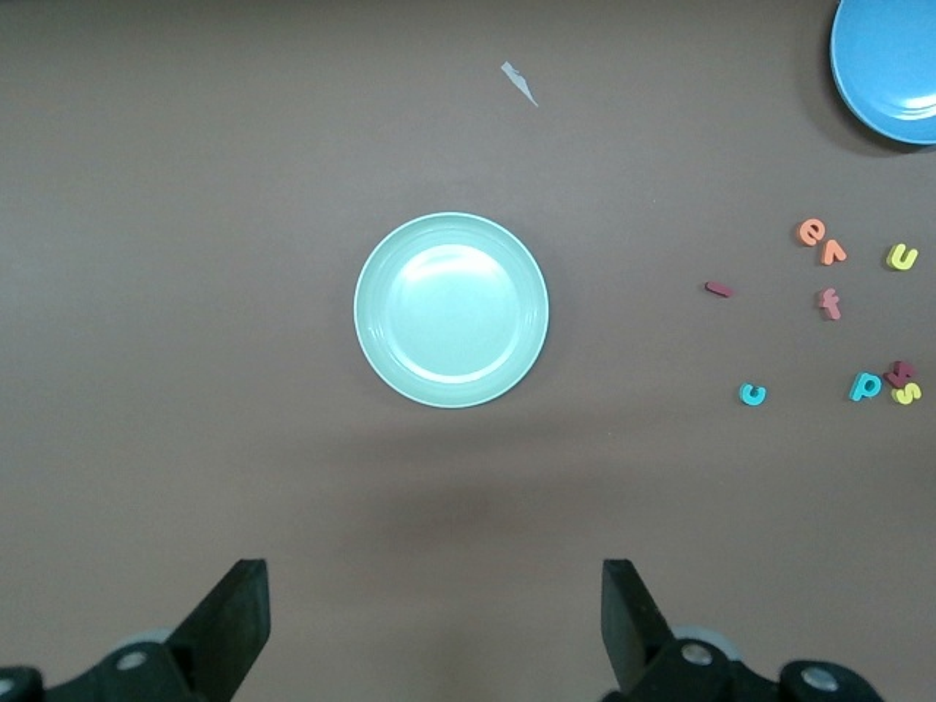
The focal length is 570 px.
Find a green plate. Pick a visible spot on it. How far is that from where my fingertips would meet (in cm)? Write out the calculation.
Where the fingertips would meet: at (436, 571), depth ≈ 16.4 cm
Green plate: at (449, 296), depth ≈ 59.2 cm
Forward = object depth − fingertip depth = 59.2 − 16.4 = 42.8 cm
Right of the fingertips ≈ -1.3 cm
Down from the fingertips ≈ -12.6 cm
Straight-line distance = √(forward² + right² + down²) = √(42.8² + (-1.3)² + (-12.6)²) = 44.6 cm
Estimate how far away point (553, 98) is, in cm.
57.5
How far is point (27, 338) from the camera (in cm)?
60.6
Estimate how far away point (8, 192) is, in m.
0.59
